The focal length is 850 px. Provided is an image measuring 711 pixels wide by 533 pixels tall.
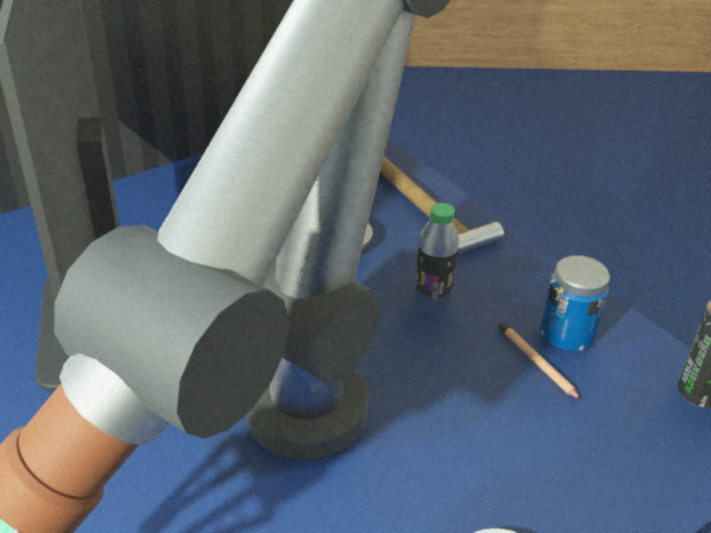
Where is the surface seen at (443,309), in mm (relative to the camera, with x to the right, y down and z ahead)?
(117, 58, 1134)

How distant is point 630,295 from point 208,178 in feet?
7.414

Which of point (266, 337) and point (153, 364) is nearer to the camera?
point (153, 364)

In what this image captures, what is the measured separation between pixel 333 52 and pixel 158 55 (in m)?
0.728

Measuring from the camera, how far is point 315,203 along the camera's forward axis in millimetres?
798

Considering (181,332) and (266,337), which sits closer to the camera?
(181,332)

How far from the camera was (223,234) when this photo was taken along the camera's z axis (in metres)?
0.566

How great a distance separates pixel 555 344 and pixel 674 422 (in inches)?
6.61

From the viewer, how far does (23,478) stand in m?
0.563

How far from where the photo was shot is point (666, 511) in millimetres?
889

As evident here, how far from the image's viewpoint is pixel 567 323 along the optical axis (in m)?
1.046

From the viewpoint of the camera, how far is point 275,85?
61.9 centimetres

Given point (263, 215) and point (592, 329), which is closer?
point (263, 215)

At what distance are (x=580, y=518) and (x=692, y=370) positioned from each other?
238mm

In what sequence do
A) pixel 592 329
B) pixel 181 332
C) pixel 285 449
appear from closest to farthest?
pixel 181 332 < pixel 285 449 < pixel 592 329

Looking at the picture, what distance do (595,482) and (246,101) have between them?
570 mm

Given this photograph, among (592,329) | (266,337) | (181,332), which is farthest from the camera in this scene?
(592,329)

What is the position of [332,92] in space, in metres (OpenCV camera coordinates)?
(-0.017, -0.130, 0.634)

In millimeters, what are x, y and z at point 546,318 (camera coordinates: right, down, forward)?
(241, 66, 1073)

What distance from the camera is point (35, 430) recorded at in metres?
0.571

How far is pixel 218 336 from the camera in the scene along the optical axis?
520mm

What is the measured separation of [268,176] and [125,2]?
2.465 feet

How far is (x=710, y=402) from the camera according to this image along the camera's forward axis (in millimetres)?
997
